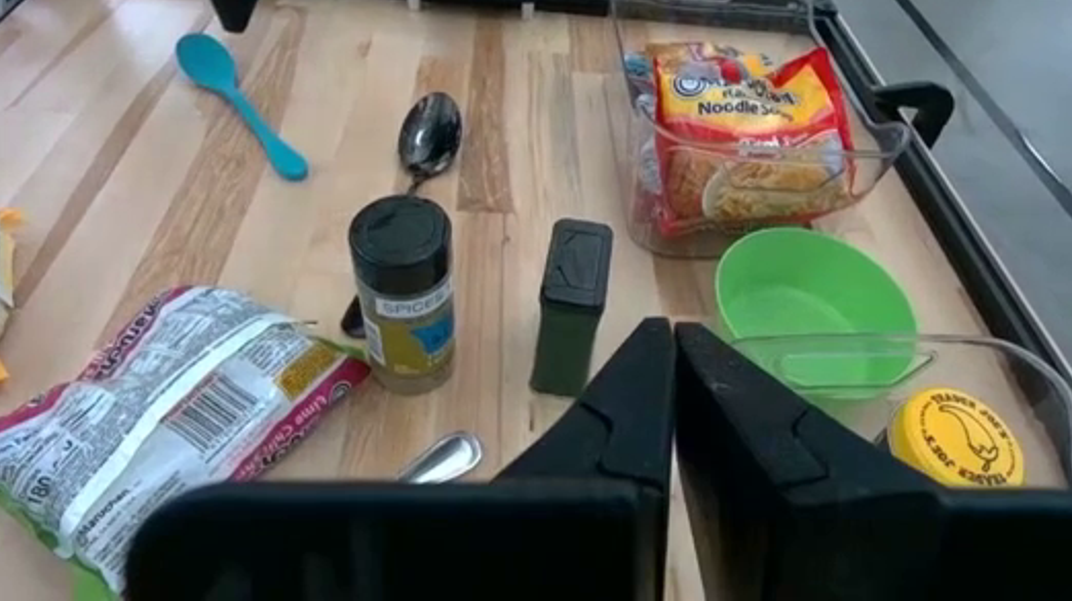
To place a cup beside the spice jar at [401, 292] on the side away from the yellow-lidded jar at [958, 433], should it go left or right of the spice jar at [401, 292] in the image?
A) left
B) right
A) left

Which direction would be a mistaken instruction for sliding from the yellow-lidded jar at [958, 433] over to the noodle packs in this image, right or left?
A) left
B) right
B) right

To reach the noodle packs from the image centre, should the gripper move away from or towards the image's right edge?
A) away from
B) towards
B) towards

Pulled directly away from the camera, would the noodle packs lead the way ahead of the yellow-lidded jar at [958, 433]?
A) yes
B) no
A) yes

